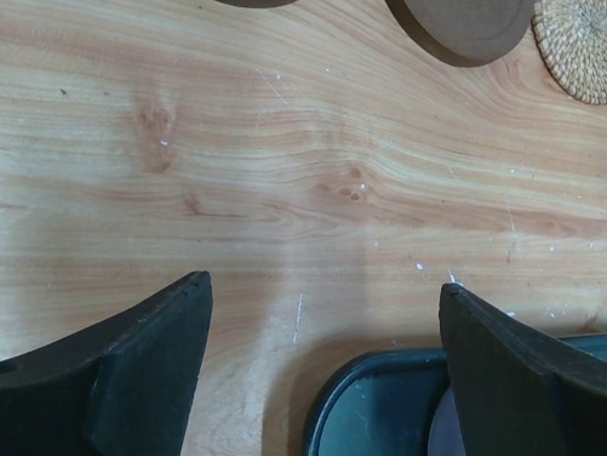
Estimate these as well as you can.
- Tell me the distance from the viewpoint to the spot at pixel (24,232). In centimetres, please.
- ~16.5 cm.
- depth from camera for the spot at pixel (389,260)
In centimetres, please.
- ~23.0 cm.
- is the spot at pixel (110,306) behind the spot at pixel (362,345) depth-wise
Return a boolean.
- False
